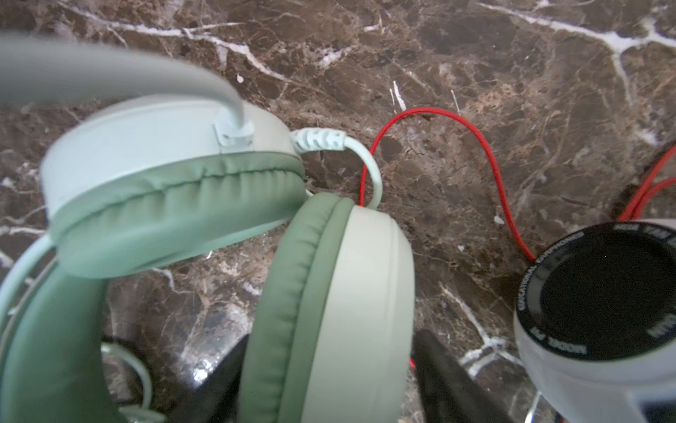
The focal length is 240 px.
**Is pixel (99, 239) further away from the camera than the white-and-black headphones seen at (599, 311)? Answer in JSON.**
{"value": false}

